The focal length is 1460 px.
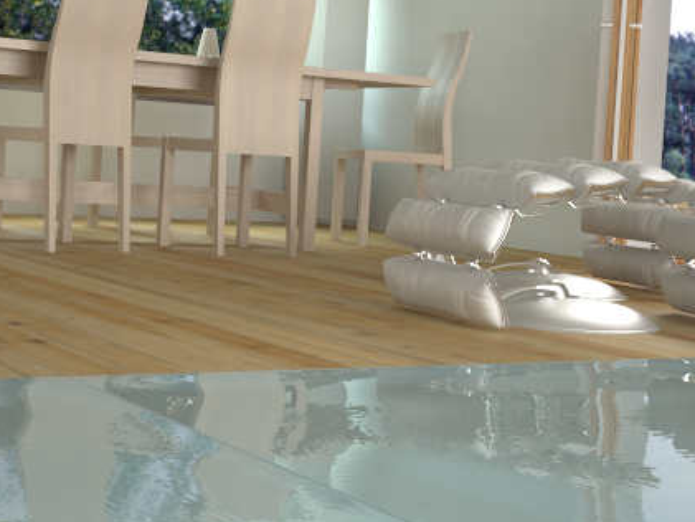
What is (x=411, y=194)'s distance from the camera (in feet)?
26.3

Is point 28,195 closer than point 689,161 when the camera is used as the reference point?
Yes

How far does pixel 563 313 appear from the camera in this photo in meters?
3.74

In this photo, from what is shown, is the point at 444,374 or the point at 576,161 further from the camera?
the point at 576,161

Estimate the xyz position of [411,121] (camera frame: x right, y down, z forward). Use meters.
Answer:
(0.35, -0.77, 8.03)

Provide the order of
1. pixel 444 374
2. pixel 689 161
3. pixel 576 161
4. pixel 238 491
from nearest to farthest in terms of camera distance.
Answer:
pixel 238 491, pixel 444 374, pixel 576 161, pixel 689 161

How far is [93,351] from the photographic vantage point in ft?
9.32

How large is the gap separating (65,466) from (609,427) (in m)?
0.93

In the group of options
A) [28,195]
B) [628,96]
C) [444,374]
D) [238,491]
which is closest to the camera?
[238,491]

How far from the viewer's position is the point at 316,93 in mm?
6025

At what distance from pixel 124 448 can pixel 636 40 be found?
5273 millimetres

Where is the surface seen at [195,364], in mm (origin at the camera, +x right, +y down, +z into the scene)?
(-284, 192, 2752)

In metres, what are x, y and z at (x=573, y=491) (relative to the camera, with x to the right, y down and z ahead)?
(0.29, 0.29, 1.87)

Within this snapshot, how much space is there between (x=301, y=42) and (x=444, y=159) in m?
1.32

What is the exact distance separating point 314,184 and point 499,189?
2424 mm

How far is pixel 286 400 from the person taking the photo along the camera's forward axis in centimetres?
241

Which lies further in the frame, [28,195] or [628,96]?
[628,96]

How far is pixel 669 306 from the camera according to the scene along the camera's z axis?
15.0 ft

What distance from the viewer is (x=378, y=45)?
8.31m

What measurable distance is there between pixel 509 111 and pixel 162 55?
91.3 inches

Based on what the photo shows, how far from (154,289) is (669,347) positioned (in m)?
1.44

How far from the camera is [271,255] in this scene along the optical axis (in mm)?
5726

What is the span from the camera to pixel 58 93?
5.21 m
